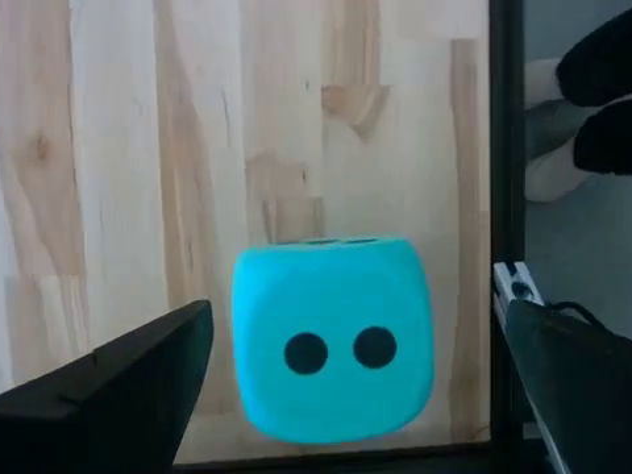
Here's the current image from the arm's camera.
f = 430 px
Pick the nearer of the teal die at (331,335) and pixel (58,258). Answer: the teal die at (331,335)
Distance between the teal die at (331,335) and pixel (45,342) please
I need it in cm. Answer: approximately 17.1 cm
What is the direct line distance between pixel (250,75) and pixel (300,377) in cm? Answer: approximately 16.1 cm
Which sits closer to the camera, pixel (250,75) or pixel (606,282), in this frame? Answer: pixel (250,75)
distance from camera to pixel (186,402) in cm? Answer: approximately 9.1 cm
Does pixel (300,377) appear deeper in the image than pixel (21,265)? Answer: nope
